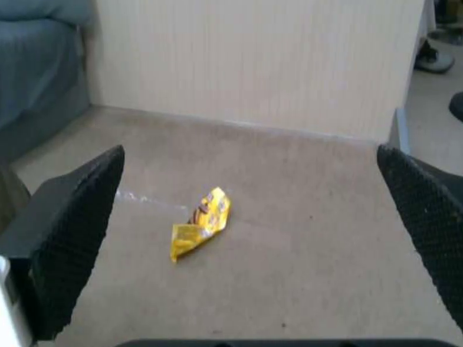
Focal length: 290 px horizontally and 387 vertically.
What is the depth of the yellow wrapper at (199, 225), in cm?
70.1
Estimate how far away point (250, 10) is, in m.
0.977
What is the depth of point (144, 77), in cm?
118.0
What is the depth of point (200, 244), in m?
0.678
